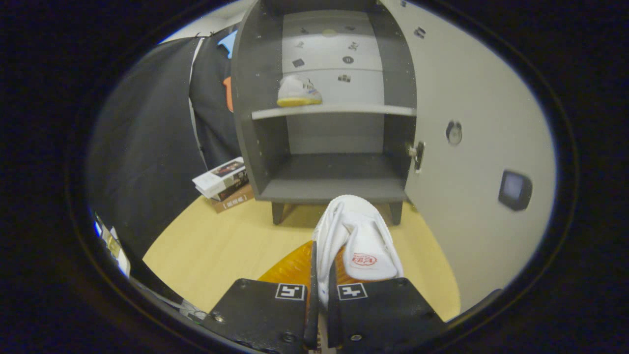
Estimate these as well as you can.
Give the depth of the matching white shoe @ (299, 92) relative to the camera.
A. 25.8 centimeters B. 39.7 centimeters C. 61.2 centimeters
A.

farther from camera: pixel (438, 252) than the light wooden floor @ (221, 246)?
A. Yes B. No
B.

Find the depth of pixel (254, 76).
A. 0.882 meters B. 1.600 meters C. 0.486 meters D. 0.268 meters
D.

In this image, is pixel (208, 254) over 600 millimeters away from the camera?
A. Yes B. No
B.

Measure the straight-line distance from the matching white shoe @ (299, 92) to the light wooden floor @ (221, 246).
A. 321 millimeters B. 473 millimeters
B.

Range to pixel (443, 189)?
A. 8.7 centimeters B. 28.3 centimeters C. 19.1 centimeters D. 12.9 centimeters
C.

